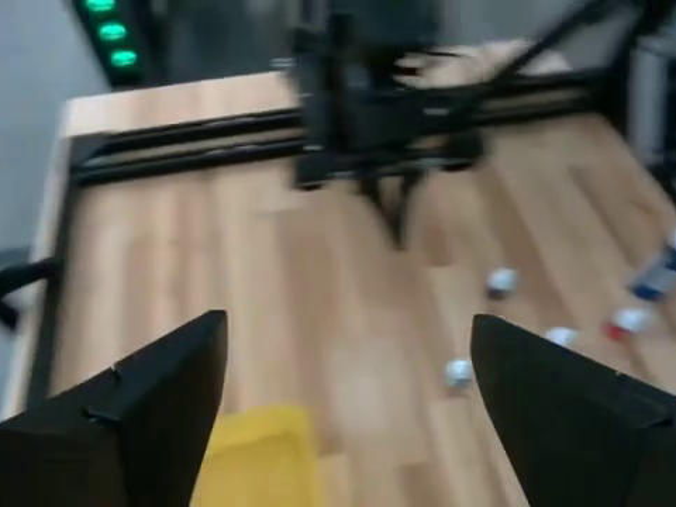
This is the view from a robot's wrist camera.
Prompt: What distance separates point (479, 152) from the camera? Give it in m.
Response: 0.429 m

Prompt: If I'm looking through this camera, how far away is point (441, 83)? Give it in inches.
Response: 27.1 in

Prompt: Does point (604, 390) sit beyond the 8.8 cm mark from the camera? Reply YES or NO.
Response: NO

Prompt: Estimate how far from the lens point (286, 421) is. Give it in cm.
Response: 42.5 cm

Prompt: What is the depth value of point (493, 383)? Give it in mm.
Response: 95 mm

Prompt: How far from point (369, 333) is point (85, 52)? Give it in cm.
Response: 212.5 cm

